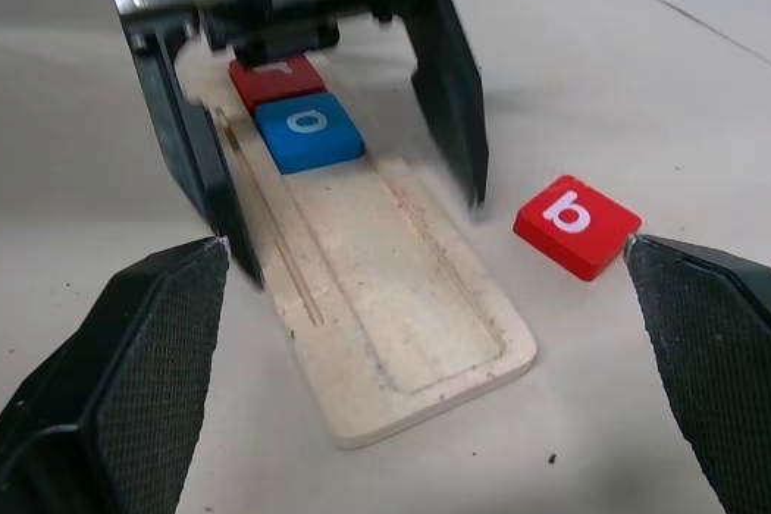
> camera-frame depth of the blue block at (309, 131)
20.3 cm.
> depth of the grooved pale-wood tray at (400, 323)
15.9 cm.
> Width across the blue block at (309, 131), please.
3.0 cm.
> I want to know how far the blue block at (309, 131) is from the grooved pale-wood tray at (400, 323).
7.8 cm.
